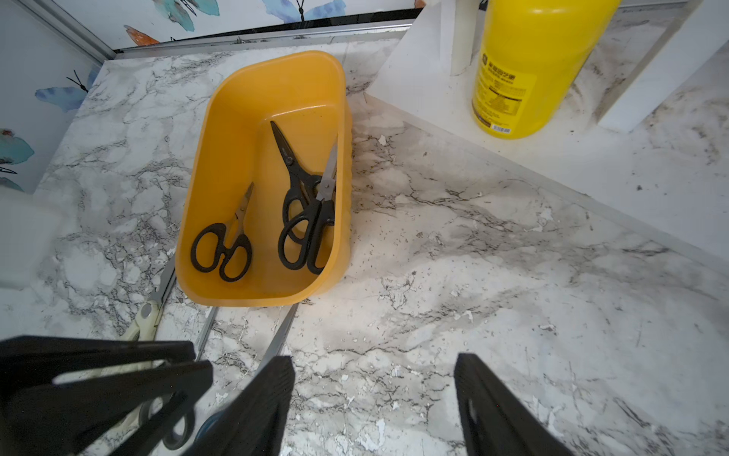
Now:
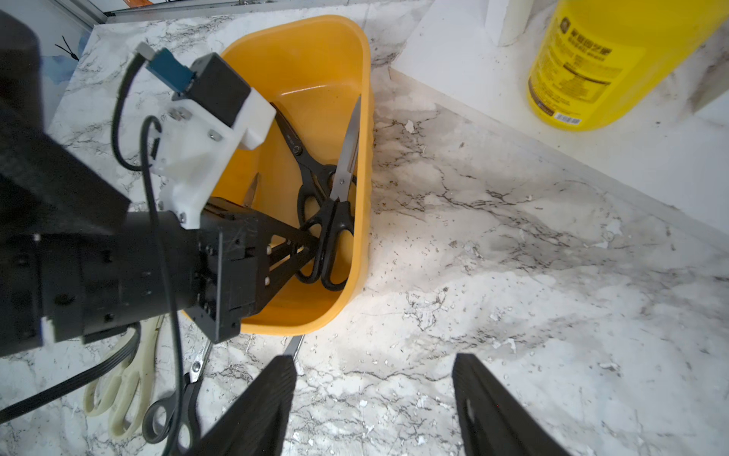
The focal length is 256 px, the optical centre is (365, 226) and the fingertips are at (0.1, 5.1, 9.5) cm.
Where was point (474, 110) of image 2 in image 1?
[432, 125]
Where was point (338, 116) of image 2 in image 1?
[321, 133]
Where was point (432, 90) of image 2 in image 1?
[399, 110]
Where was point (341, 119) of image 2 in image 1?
[325, 135]
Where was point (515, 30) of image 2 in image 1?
[462, 63]
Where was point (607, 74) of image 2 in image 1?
[517, 93]
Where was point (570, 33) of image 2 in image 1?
[488, 64]
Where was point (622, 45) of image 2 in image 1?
[521, 72]
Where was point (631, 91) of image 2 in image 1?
[541, 106]
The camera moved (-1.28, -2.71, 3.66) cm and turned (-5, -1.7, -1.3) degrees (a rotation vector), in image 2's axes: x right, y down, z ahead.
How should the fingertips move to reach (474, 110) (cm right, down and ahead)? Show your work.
Match in image 1: (432, 125)
Lens distortion: small
Corrected for the turn = (432, 125) rotated by (5, 1.7, 1.3) degrees = (446, 99)
Disparity in x = 446 - 474 = -28 px
Pixels from centre = 446 - 365 = 81 px
Depth = (focal length × move right - pixels from centre × move ahead) / disparity = (256 × (-1.28) - 81 × 3.66) / (-28) = (-327.68 - 296.46) / (-28) = -624.14 / (-28) = 22.3 cm
Right of the camera ≈ 9.4 cm
Down from the camera ≈ -9.4 cm
Offset = (right, down, depth) - fingertips = (9.4, -9.4, 22.3) - (0.1, 5.1, 9.5) = (9.3, -14.5, 12.8) cm
Would closing now pinch that exact spot? no
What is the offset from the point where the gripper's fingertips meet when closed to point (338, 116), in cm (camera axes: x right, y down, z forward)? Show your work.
Match in image 1: (321, 133)
Lens distortion: small
Corrected for the turn = (321, 133) rotated by (5, 1.7, 1.3) degrees = (330, 106)
Disparity in y = 106 - 116 = -10 px
Pixels from centre = 106 - 226 = -120 px
Depth = (focal length × move down - pixels from centre × move ahead) / disparity = (256 × (-2.71) - (-120) × 3.66) / (-10) = (-693.76 - (-439.2)) / (-10) = -254.56 / (-10) = 25.5 cm
Right of the camera ≈ -2.8 cm
Down from the camera ≈ -10.2 cm
Offset = (right, down, depth) - fingertips = (-2.8, -10.2, 25.5) - (0.1, 5.1, 9.5) = (-2.9, -15.3, 16.0) cm
Would closing now pinch that exact spot? no
